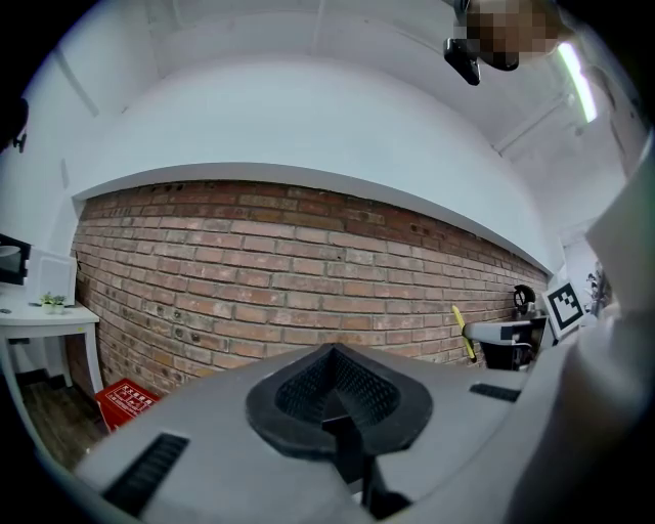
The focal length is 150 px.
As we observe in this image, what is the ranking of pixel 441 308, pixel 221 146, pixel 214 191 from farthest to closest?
pixel 441 308 > pixel 214 191 > pixel 221 146

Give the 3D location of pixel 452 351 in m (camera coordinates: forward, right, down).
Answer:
(0.559, 0.591, 0.425)

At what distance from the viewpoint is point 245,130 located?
0.436 m

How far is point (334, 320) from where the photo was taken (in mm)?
502

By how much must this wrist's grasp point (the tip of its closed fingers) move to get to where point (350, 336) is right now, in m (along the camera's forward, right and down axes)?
(0.390, 0.066, 0.200)

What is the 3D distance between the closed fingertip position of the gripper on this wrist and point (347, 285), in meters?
0.430

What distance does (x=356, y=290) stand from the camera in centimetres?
53.8

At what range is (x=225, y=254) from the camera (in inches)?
18.95

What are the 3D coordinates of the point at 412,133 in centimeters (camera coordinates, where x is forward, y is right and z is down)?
(60.4, 43.7, -67.5)

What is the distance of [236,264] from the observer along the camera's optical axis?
482 mm

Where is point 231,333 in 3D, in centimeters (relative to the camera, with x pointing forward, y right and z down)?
(43.3, -31.9, 23.1)

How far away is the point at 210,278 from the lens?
454 millimetres

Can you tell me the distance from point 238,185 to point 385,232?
0.631 metres

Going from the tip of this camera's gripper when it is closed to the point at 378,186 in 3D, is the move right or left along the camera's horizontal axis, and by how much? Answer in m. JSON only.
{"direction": "right", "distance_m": 0.164}

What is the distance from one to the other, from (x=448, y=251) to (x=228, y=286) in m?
0.969

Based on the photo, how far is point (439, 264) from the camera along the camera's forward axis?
0.633m

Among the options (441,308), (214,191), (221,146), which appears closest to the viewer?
(221,146)

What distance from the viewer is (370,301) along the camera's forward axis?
539 mm

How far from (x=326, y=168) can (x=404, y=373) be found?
53.5 cm

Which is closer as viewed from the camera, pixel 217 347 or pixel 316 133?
pixel 217 347

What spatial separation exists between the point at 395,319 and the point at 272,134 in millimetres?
832

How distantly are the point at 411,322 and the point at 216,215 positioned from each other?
0.871 m

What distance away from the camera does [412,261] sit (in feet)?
1.990

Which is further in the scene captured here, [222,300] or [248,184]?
[248,184]

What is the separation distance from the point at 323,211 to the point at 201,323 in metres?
0.604

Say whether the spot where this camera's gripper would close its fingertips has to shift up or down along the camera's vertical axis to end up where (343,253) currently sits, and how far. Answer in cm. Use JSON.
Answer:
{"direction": "up", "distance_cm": 8.8}

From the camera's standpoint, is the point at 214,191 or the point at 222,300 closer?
the point at 222,300
